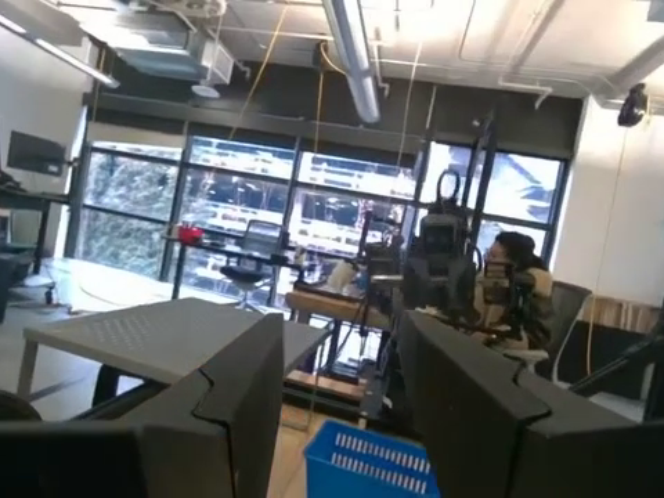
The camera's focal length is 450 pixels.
Prompt: Estimate depth: the surface at (494, 202). [m] A rough figure will do.
Response: Roughly 4.2m.

Prompt: Say which is nearer to the lens: the surface at (363, 465) or the surface at (125, 249).
Response: The surface at (363, 465).

Prompt: Depth reading at the surface at (655, 259), in m? A rough figure will do.
Response: Roughly 3.8m.

Prompt: Please tell me the depth of the surface at (621, 118) as seen from the camera. [m] A rough figure will do.
Response: Roughly 3.9m.

Prompt: Checking: how far is the surface at (222, 277) from my camera right now, in m? A rough figure will do.
Response: Roughly 4.3m.

Prompt: How far do you reckon the surface at (494, 202) is from the surface at (125, 249), in m? A rough figure will do.
Response: Roughly 3.6m.

Prompt: Estimate the distance from the camera to the surface at (663, 400). [m] A rough figure will do.
Response: Roughly 0.7m.

